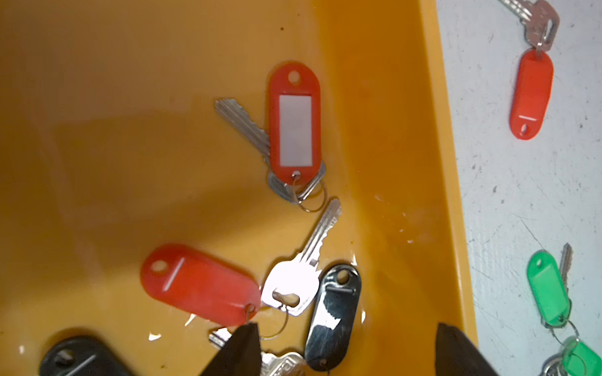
### how much behind pixel (427, 164) is pixel (40, 232)
(Unit: millimetres) Number only.
30

### how much behind pixel (91, 336) is pixel (580, 282)
(Unit: millimetres) Number only.
62

### Depth reading at pixel (188, 349) (millimetres)? Number only.
155

### In this picture, how far from the camera is pixel (265, 28) (millimetres)? Number only.
137

### How far does the camera sit from pixel (132, 221) (millimetres)? Number only.
142

